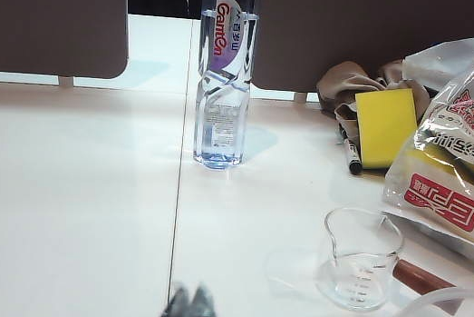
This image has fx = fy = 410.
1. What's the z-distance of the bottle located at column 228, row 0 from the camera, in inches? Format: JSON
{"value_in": 16.1}
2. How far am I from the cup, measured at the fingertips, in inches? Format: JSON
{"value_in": 10.6}
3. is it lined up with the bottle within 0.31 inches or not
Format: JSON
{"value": false}
